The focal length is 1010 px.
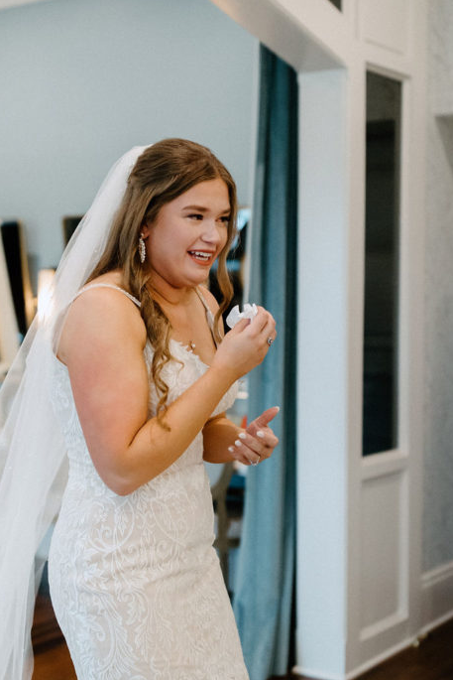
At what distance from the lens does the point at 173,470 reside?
6.16 feet

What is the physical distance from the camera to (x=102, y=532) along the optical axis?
6.00 ft

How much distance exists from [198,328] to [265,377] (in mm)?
1880

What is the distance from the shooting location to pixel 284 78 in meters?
3.88

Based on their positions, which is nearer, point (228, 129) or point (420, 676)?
point (420, 676)

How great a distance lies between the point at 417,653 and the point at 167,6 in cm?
327

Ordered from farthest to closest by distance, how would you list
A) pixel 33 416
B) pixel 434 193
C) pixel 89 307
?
pixel 434 193 → pixel 33 416 → pixel 89 307

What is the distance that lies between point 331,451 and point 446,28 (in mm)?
1927

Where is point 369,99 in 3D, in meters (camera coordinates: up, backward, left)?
(0.93, -3.91, -0.55)

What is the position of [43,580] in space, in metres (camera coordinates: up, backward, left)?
(-1.27, -5.43, 0.97)

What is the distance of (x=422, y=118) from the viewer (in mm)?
4265

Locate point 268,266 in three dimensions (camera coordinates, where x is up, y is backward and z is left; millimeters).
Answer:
(281, -3875, -159)

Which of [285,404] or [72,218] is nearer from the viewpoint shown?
[285,404]

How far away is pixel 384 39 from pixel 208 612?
2.73 m

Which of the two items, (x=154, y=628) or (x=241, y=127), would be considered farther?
(x=241, y=127)

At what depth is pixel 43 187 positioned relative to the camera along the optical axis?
5.65m

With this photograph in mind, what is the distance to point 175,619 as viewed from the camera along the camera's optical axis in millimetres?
1837

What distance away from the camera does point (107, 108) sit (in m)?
5.35

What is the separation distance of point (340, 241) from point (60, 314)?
200 cm

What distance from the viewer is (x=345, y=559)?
12.5 ft

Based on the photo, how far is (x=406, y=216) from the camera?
13.6ft

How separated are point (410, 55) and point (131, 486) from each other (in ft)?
9.69

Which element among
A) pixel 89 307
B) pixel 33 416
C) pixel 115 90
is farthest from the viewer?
pixel 115 90
